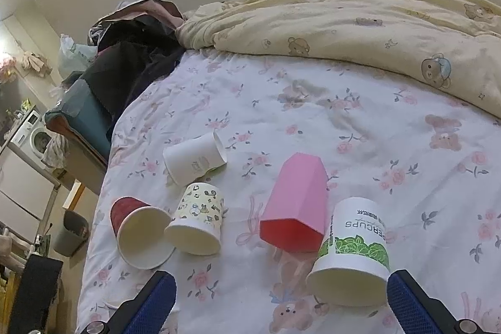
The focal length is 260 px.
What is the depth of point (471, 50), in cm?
25.5
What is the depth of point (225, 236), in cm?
32.0
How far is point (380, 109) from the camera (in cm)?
33.3
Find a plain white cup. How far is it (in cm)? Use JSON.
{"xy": [187, 160], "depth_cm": 35.4}
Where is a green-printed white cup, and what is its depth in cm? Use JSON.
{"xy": [350, 269], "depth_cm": 17.6}
